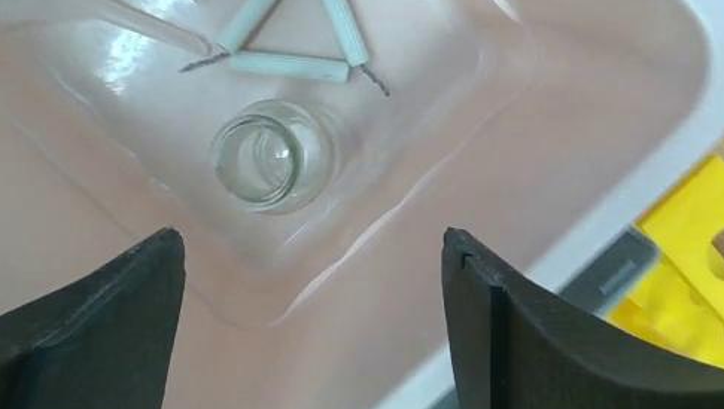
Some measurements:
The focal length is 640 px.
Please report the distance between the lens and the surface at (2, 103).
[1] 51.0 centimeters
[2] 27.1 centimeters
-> 2
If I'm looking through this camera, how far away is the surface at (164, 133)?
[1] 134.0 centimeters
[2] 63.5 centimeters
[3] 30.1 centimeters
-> 3
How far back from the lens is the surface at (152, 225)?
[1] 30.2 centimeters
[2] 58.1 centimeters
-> 1
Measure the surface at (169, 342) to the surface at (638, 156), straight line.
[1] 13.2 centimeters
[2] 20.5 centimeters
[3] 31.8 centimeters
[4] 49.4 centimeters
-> 1
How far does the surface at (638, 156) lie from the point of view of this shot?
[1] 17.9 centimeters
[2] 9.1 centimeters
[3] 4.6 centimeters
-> 1
